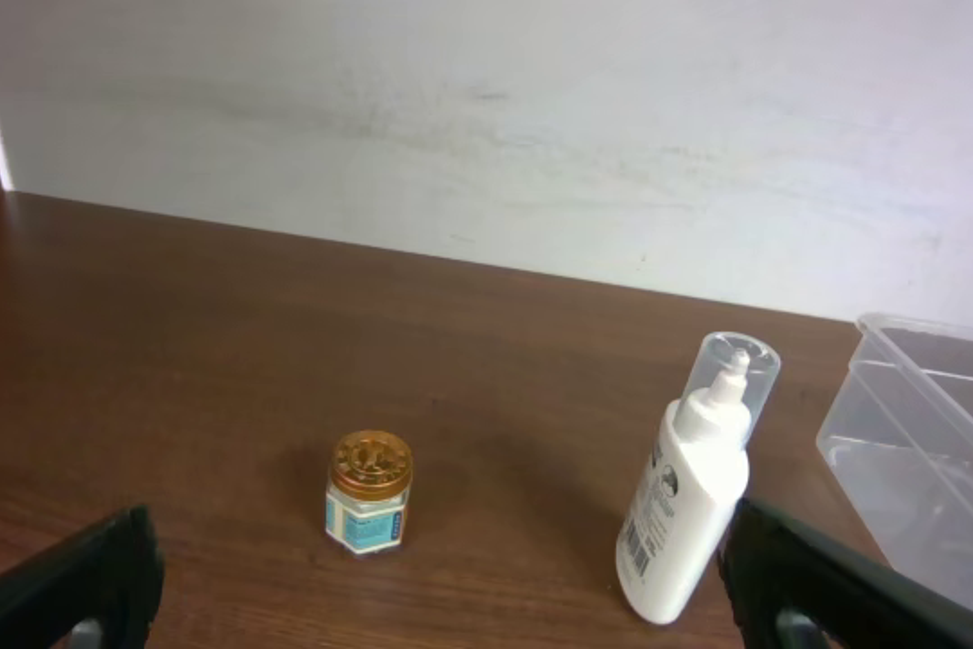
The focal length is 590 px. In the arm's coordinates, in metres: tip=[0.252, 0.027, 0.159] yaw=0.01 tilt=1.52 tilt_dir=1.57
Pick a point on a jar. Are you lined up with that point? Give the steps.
Jar: pixel (372, 462)
Where the gripper would land, going straight down: below the image
Offset right in the image ~ -0.022 m
Offset up in the image ~ 0.144 m
Image right, in the arm's axes = (cos(yaw), sin(yaw)) = (cos(0.01), sin(0.01)) = (1.000, 0.010)
Image up, in the arm's axes = (-sin(yaw), cos(yaw)) = (-0.010, 1.000)
Move = offset right * image right + offset up * image up = -0.022 * (1.000, 0.010) + 0.144 * (-0.010, 1.000) = (-0.023, 0.144) m
Target = tip + move = (0.252, 0.027) + (-0.023, 0.144) = (0.229, 0.171) m
Distance to move = sqrt((-0.023)**2 + 0.144**2) = 0.146 m
Lined up (within 0.02 m)? 0.146 >= 0.02, so no
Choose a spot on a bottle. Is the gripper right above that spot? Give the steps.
Bottle: pixel (692, 485)
Where the gripper would land, going straight down: below the image
Offset right in the image ~ 0.108 m
Offset up in the image ~ 0.104 m
Image right, in the arm's axes = (cos(yaw), sin(yaw)) = (cos(0.01), sin(0.01)) = (1.000, 0.010)
Image up, in the arm's axes = (-sin(yaw), cos(yaw)) = (-0.010, 1.000)
Move = offset right * image right + offset up * image up = 0.108 * (1.000, 0.010) + 0.104 * (-0.010, 1.000) = (0.107, 0.105) m
Target = tip + move = (0.252, 0.027) + (0.107, 0.105) = (0.359, 0.132) m
Distance to move = sqrt(0.107**2 + 0.105**2) = 0.150 m
Lined up (within 0.02 m)? 0.150 >= 0.02, so no
